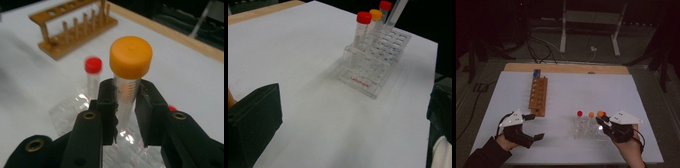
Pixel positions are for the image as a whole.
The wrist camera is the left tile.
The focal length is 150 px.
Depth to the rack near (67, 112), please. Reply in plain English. The estimated depth of the rack near (67, 112) from the camera is 19.2cm.
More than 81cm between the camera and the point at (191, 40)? No
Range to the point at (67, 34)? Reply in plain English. Along the camera's viewing axis, the point at (67, 34) is 34.2cm out.
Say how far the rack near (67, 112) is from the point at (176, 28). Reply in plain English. The estimated distance from the point at (176, 28) to the rack near (67, 112) is 188.2cm.
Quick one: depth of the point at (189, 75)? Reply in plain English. In camera coordinates, the point at (189, 75) has a depth of 36.0cm.
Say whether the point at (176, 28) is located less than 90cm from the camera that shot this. No
